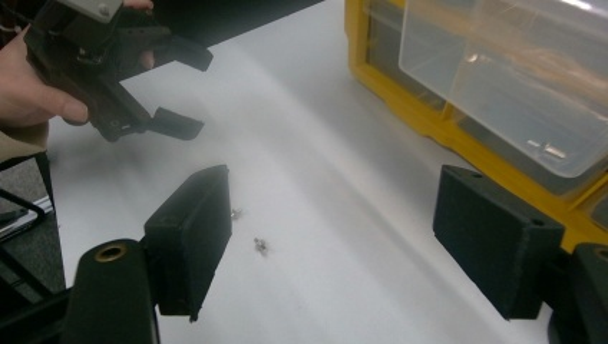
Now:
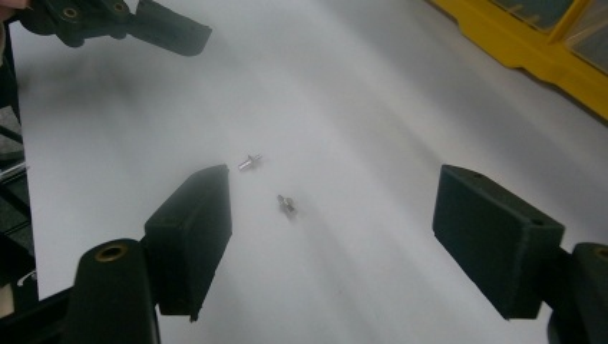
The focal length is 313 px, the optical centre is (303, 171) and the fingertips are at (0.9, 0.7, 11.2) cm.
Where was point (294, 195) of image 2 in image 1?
[267, 237]
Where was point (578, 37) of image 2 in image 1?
[458, 117]
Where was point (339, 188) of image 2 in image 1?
[300, 231]
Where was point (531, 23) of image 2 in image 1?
[430, 106]
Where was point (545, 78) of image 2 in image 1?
[444, 143]
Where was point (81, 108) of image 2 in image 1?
[100, 176]
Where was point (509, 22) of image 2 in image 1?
[417, 105]
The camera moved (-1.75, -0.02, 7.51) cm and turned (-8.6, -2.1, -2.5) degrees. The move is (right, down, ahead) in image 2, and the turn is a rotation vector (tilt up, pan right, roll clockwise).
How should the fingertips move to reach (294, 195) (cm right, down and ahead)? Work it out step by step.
Match in image 1: (267, 237)
Lens distortion: small
Without the rotation = (267, 237) rotated by (8.6, 2.1, 2.5) degrees = (277, 188)
Shift in x = 277 − 294 = -17 px
Pixels from centre = 277 − 303 = -26 px
Depth = (focal length × move right − pixels from centre × move ahead) ÷ shift = (313 × (-1.75) − (-26) × 7.51) ÷ (-17) = (-547.75 − (-195.26)) ÷ (-17) = -352.49 ÷ (-17) = 20.7 cm
Right of the camera = (x − centre x) × depth ÷ focal length = (294 − 303) × 20.7 ÷ 313 = -0.6 cm
Down from the camera = (y − centre y) × depth ÷ focal length = (195 − 171) × 20.7 ÷ 313 = 1.6 cm
From the fingertips = (right, down, depth) − fingertips = (-0.6, 1.6, 20.7) − (0.9, 0.7, 11.2) = (-1.5, 0.9, 9.5) cm
Between the fingers? no
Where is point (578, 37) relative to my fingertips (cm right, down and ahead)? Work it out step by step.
Match in image 1: (458, 117)
Lens distortion: small
Without the rotation = (458, 117) rotated by (8.6, 2.1, 2.5) degrees = (482, 73)
Shift in x = 482 − 578 = -96 px
Pixels from centre = 482 − 303 = 179 px
Depth = (focal length × move right − pixels from centre × move ahead) ÷ shift = (313 × (-1.75) − 179 × 7.51) ÷ (-96) = (-547.75 − 1344.29) ÷ (-96) = -1892.04 ÷ (-96) = 19.7 cm
Right of the camera ≈ 17.5 cm
Down from the camera ≈ -8.5 cm
From the fingertips = (right, down, depth) − fingertips = (17.5, -8.5, 19.7) − (0.9, 0.7, 11.2) = (16.6, -9.2, 8.5) cm
Between the fingers? no
